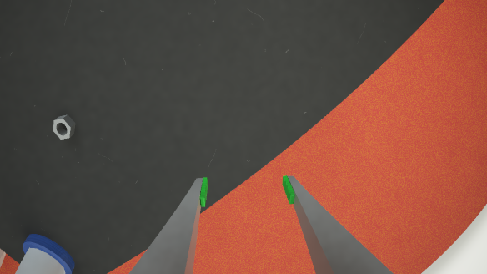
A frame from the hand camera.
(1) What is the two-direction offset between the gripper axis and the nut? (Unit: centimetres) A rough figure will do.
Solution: left 17, then up 0
